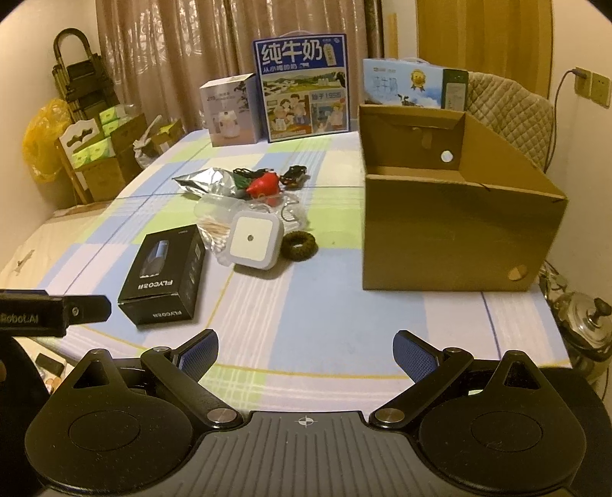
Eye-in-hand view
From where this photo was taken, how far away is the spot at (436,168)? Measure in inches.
19.9in
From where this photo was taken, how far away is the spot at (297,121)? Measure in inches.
26.0in
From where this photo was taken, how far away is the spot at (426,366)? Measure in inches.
3.8in
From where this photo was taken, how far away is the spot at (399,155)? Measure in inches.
19.8in
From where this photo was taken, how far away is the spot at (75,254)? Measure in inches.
16.4in
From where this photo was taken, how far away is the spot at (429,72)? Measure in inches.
19.9in
